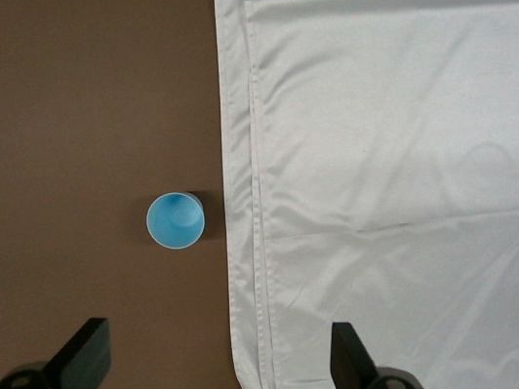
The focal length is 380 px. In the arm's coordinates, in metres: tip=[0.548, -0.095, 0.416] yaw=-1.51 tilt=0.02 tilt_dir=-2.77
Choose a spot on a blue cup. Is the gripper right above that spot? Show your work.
Blue cup: pixel (176, 216)
Where the gripper would land: (236, 206)
Gap right in the picture ≈ -0.094 m
Gap up in the picture ≈ -0.014 m
Picture right, in the arm's axes = (cos(yaw), sin(yaw)) = (cos(-1.51), sin(-1.51)) = (0.061, -0.998)
Picture up, in the arm's axes = (-sin(yaw), cos(yaw)) = (0.998, 0.061)
Move = gap right × picture right + gap up × picture up = -0.094 × (0.061, -0.998) + (-0.014) × (0.998, 0.061) = (-0.020, 0.093) m
New position = tip + move = (0.548, -0.095) + (-0.020, 0.093) = (0.528, -0.002) m
Length of the move = √((-0.020)² + 0.093²) = 0.095 m
Lined up (within 0.02 m)? 0.095 ≥ 0.02, so no
